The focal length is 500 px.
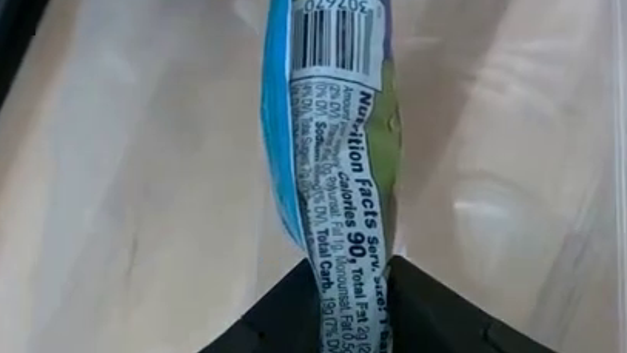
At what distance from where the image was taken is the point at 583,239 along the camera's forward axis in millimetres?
147

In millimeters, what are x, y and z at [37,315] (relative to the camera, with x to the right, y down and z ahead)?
(-128, 64, 227)

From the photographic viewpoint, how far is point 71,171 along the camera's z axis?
0.775ft

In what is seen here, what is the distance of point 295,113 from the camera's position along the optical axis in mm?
91

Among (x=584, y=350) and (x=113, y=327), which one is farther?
(x=113, y=327)

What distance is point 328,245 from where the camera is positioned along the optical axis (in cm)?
8.8

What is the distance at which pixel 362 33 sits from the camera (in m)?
0.09

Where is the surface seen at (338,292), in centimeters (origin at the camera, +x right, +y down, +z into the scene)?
(0.4, 2.0, 8.7)

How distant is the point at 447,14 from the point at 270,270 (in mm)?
112

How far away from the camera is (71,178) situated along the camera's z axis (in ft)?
0.77

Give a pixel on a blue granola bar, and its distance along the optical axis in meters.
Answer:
(330, 97), 0.090 meters

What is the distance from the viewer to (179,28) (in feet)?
0.74

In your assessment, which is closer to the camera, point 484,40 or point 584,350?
point 584,350

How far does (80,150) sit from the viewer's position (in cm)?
23.6

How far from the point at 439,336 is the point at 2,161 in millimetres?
264

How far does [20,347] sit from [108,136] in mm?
107

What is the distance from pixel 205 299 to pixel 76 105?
12.2cm

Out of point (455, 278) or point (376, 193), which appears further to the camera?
point (455, 278)
